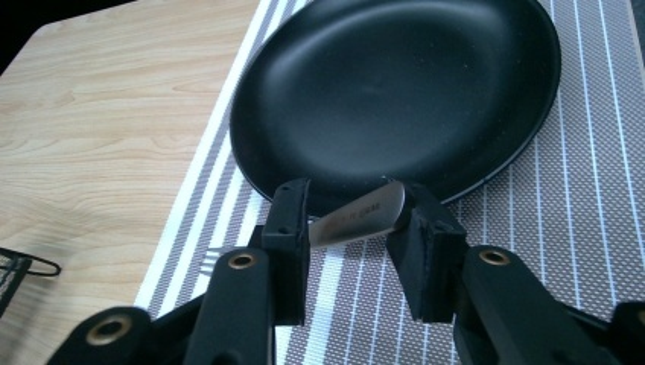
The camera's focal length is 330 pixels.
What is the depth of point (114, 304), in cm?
24.2
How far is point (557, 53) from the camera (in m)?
0.173
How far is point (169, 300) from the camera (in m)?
0.227
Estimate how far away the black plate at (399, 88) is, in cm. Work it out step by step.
Actual size ≈ 20.1 cm
Edges: (233, 107), (549, 107)
Size in the image = 549 − 233 = 316 px
Distance from the camera = focal length × actual size ÷ size in the image = 330 × 20.1 ÷ 316 = 21.0 cm
